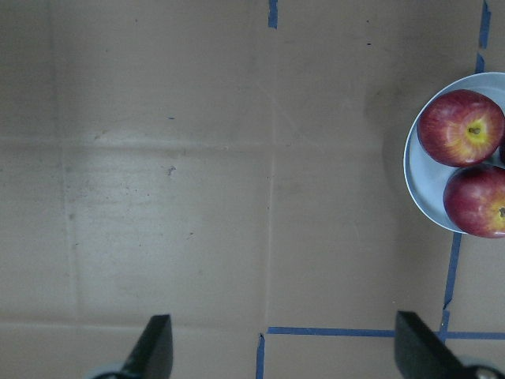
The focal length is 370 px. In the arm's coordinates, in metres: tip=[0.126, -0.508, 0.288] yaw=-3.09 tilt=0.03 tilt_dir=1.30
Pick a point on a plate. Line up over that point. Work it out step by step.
Plate: at (427, 175)
Spot straight below the gripper: (267, 207)
Error right in the image ≈ 0.188 m
Error up in the image ≈ 0.035 m
Image right, in the arm's axes = (cos(yaw), sin(yaw)) = (cos(-3.09), sin(-3.09)) = (-0.999, -0.052)
Image up, in the arm's axes = (-sin(yaw), cos(yaw)) = (0.052, -0.999)
Move = error right × image right + error up × image up = 0.188 × (-0.999, -0.052) + 0.035 × (0.052, -0.999) = (-0.186, -0.045) m
Target = tip + move = (0.126, -0.508) + (-0.186, -0.045) = (-0.060, -0.553) m
Distance to move = √((-0.186)² + (-0.045)²) = 0.191 m
Lined up before the move (within 0.02 m)? 0.191 ≥ 0.02, so no
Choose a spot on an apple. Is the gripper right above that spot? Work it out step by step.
Apple: at (461, 124)
Spot straight below the gripper: (267, 207)
Error right in the image ≈ 0.191 m
Error up in the image ≈ 0.091 m
Image right, in the arm's axes = (cos(yaw), sin(yaw)) = (cos(-3.09), sin(-3.09)) = (-0.999, -0.052)
Image up, in the arm's axes = (-sin(yaw), cos(yaw)) = (0.052, -0.999)
Move = error right × image right + error up × image up = 0.191 × (-0.999, -0.052) + 0.091 × (0.052, -0.999) = (-0.186, -0.101) m
Target = tip + move = (0.126, -0.508) + (-0.186, -0.101) = (-0.060, -0.609) m
Distance to move = √((-0.186)² + (-0.101)²) = 0.212 m
Lined up (within 0.02 m)? 0.212 ≥ 0.02, so no
